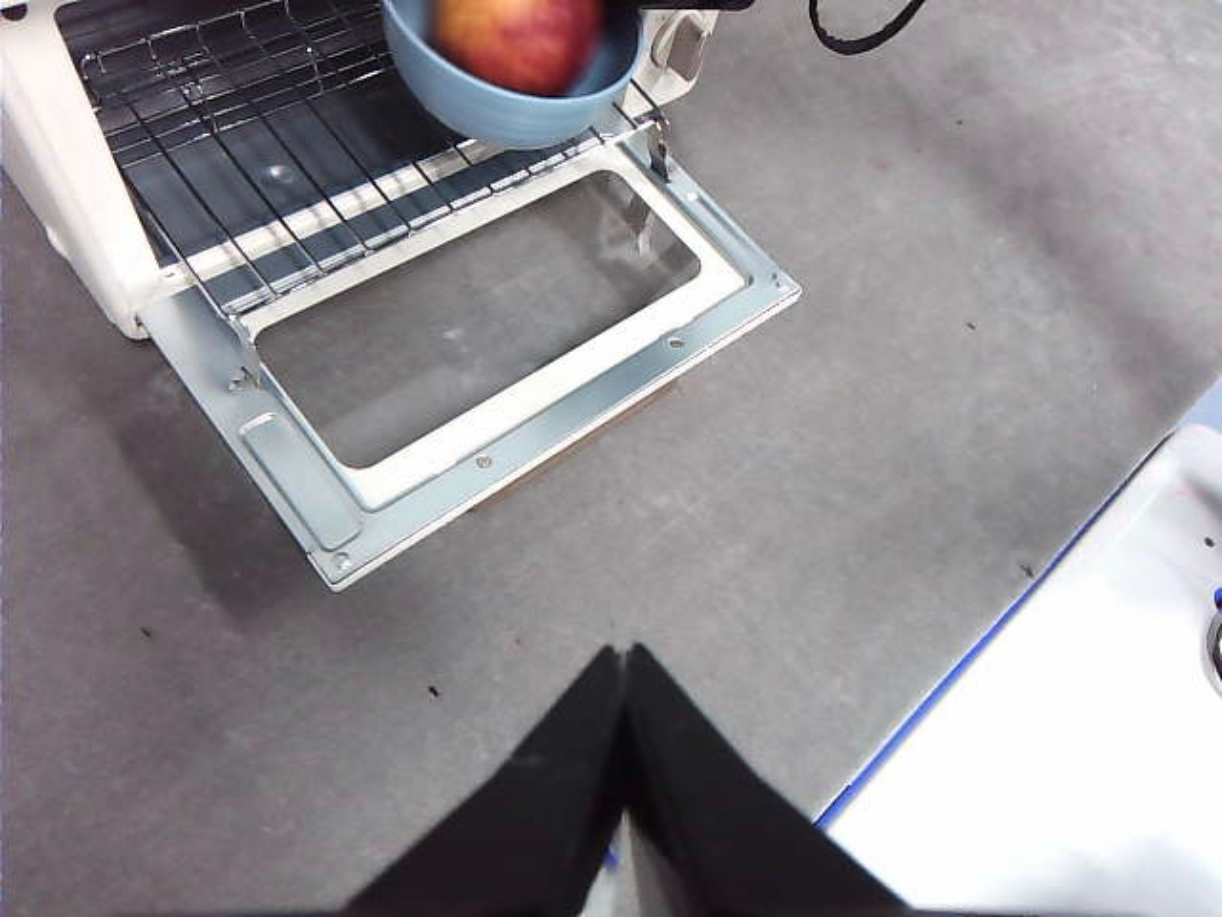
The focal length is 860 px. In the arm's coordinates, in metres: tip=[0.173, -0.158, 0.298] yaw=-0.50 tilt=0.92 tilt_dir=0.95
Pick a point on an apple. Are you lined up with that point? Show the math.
Apple: at (527, 46)
Where the gripper would land if lowered straight down: (525, 886)
Error right in the image: about -0.026 m
Error up in the image: about 0.339 m
Image right, in the arm's axes = (cos(yaw), sin(yaw)) = (cos(-0.50), sin(-0.50)) = (0.878, -0.479)
Image up, in the arm's axes = (-sin(yaw), cos(yaw)) = (0.479, 0.878)
Move = error right * image right + error up * image up = -0.026 * (0.878, -0.479) + 0.339 * (0.479, 0.878) = (0.140, 0.310) m
New position = tip + move = (0.173, -0.158) + (0.140, 0.310) = (0.313, 0.152) m
Distance to move = sqrt(0.140^2 + 0.310^2) = 0.340 m
Lined up (within 0.02 m)? 0.340 >= 0.02, so no
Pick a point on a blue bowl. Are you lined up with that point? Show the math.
Blue bowl: at (499, 115)
Where the gripper would land if lowered straight down: (525, 886)
Error right in the image: about -0.036 m
Error up in the image: about 0.299 m
Image right, in the arm's axes = (cos(yaw), sin(yaw)) = (cos(-0.50), sin(-0.50)) = (0.878, -0.479)
Image up, in the arm's axes = (-sin(yaw), cos(yaw)) = (0.479, 0.878)
Move = error right * image right + error up * image up = -0.036 * (0.878, -0.479) + 0.299 * (0.479, 0.878) = (0.112, 0.280) m
New position = tip + move = (0.173, -0.158) + (0.112, 0.280) = (0.285, 0.122) m
Distance to move = sqrt(0.112^2 + 0.280^2) = 0.302 m
Lined up (within 0.02 m)? 0.302 >= 0.02, so no
